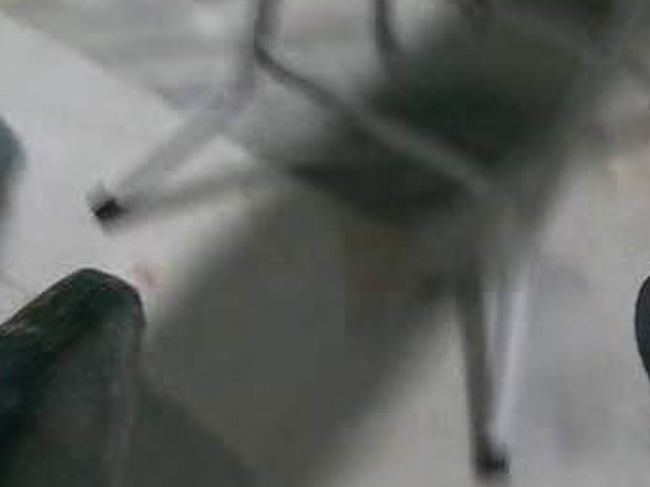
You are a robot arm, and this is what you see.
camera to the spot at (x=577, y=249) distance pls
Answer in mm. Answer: 843mm
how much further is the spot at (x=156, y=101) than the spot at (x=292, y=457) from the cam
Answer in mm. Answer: 157mm
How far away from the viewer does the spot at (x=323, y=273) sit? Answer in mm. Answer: 855mm
